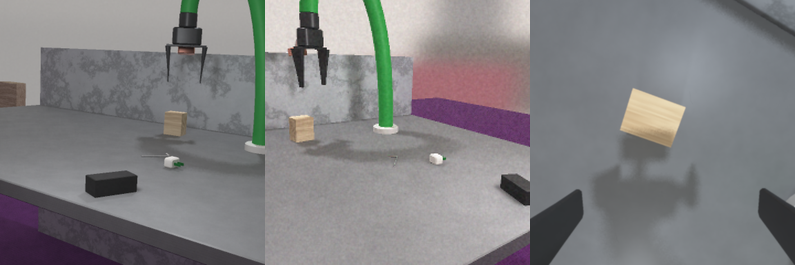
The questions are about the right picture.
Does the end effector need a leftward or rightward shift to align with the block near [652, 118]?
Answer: Looks like left.
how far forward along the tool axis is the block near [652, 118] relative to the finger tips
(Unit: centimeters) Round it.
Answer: 10 centimeters along the approach axis.
